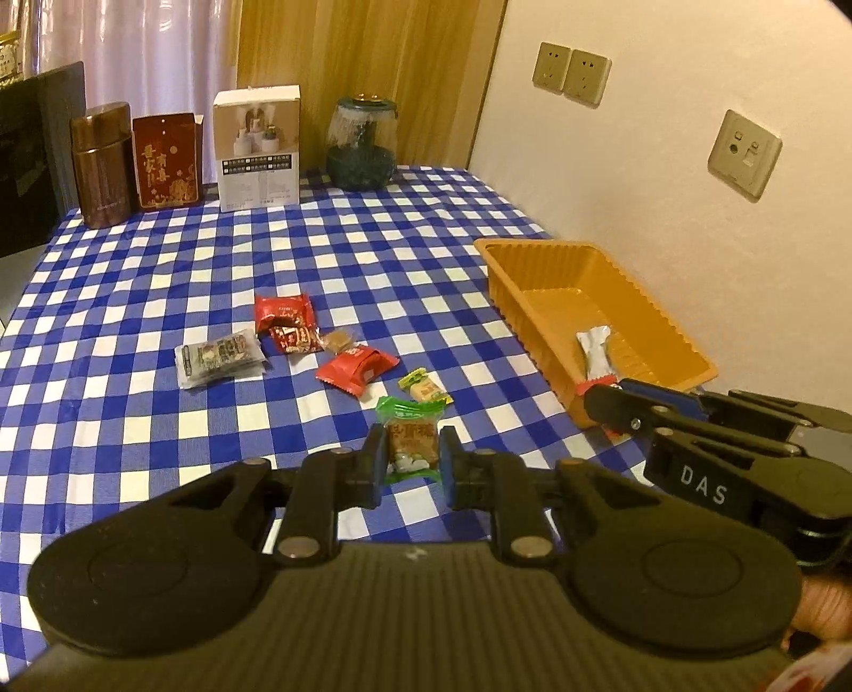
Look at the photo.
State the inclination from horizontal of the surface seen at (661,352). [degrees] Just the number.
78

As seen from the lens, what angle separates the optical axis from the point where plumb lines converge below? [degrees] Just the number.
47

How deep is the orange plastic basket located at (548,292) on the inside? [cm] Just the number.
6.5

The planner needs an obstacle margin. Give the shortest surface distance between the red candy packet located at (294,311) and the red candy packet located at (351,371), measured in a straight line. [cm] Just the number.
5.6

